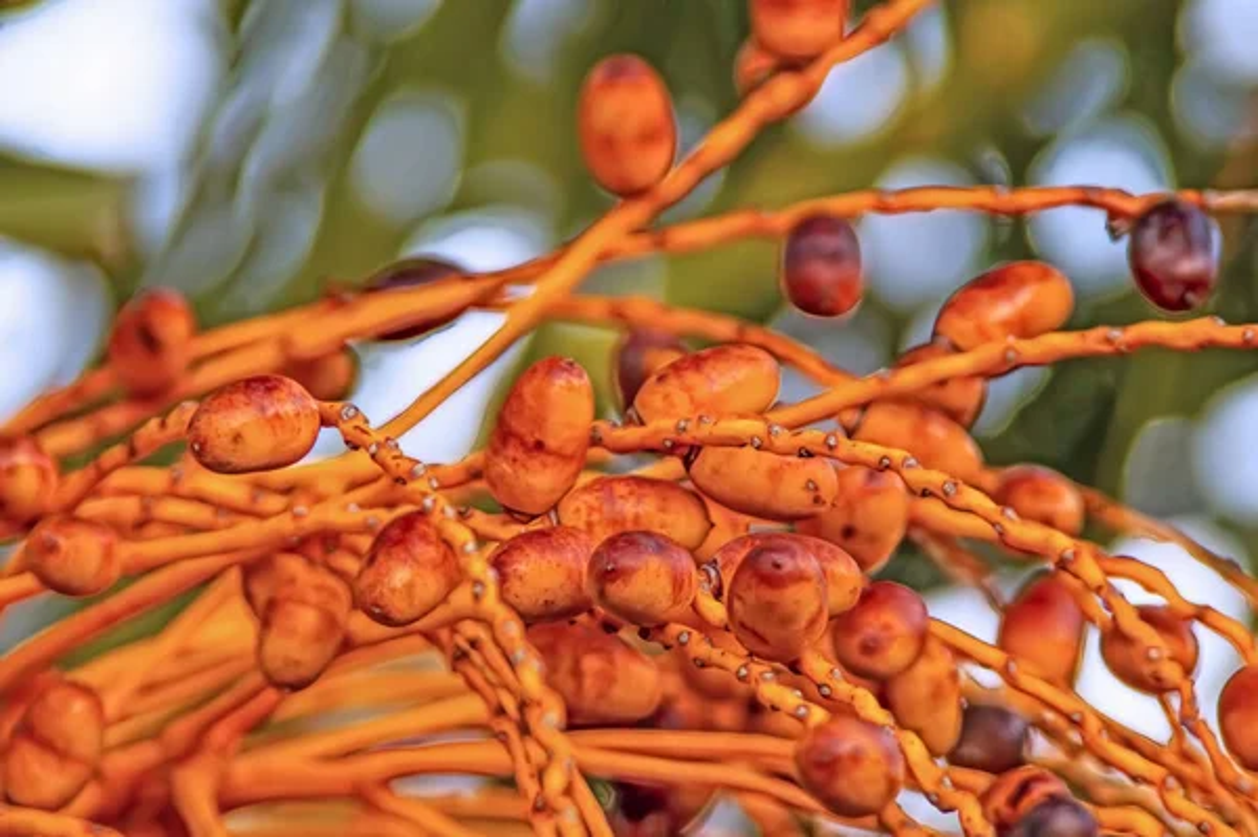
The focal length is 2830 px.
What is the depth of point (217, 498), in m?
0.410
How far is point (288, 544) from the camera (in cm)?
41.0
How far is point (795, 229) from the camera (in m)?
0.443
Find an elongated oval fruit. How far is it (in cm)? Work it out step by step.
Position in the image: (539, 437)
Endpoints: (514, 510), (567, 359)
Span in pixels = √((567 - 514)² + (510 - 359)²) = 160 px
Actual span ≈ 2.2 cm
Distance = focal length × actual span / span in pixels = 2830 × 2.2 / 160 = 38.9 cm
